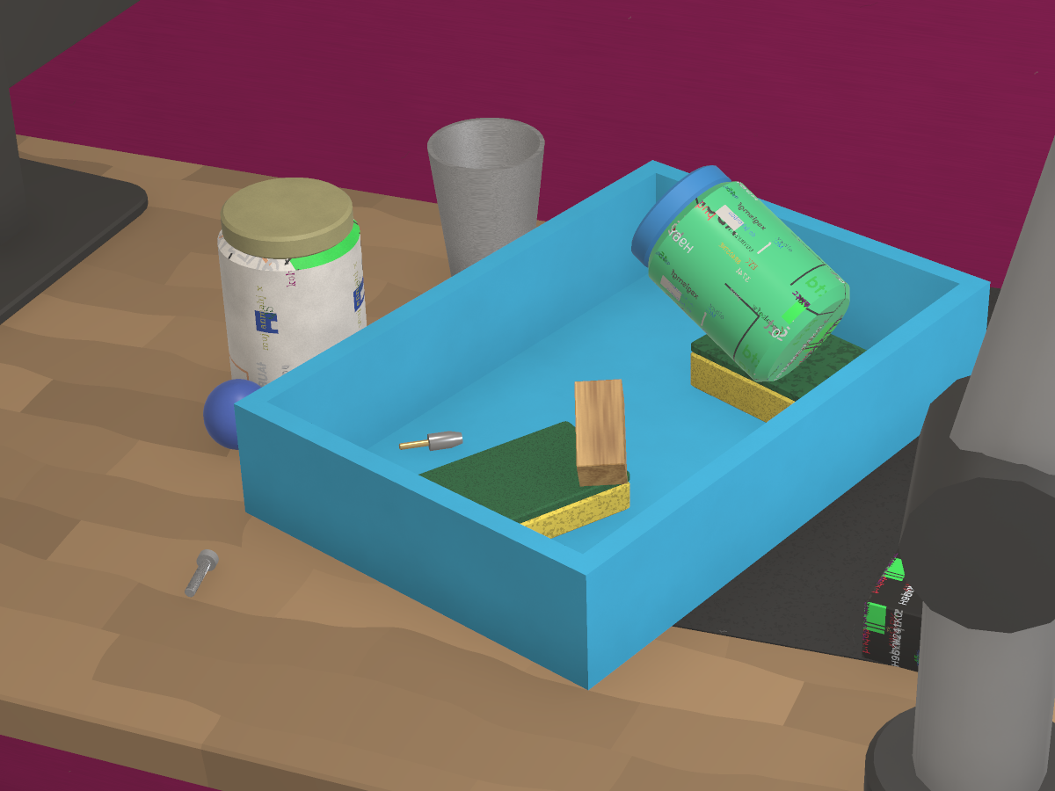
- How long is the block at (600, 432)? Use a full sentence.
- The object referred to as the block at (600, 432) is roughly 6 centimeters long.
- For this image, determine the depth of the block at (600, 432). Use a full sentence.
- The block at (600, 432) lies at roughly 144 centimeters from the camera.
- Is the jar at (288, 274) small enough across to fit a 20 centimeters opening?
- yes
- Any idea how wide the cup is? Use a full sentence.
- A gripper closing on the cup needs an opening of about 7 centimeters.
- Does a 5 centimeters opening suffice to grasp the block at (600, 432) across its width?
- yes
